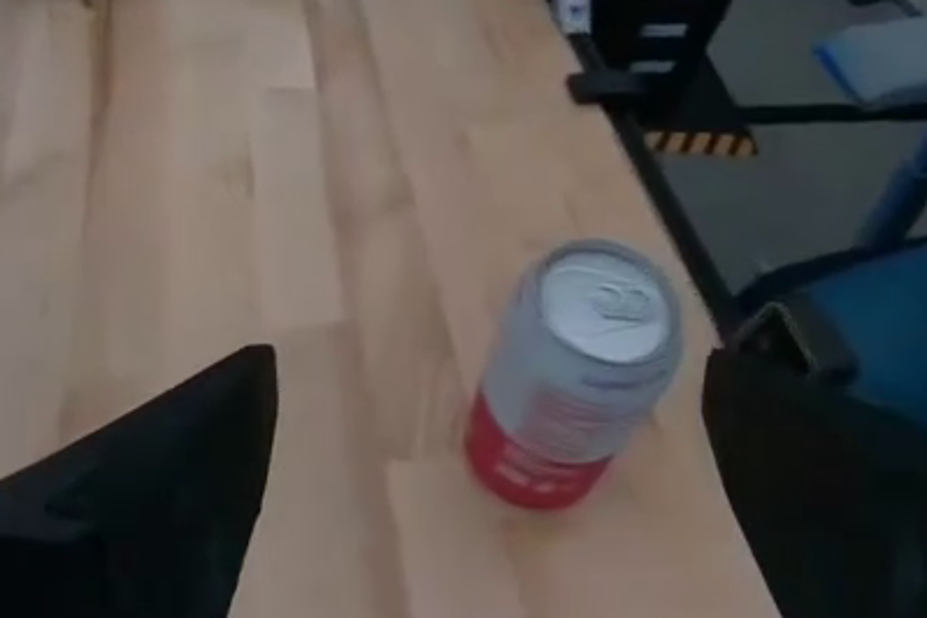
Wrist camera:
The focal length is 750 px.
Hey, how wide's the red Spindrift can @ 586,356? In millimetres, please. 60 millimetres
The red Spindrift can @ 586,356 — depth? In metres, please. 0.25 metres
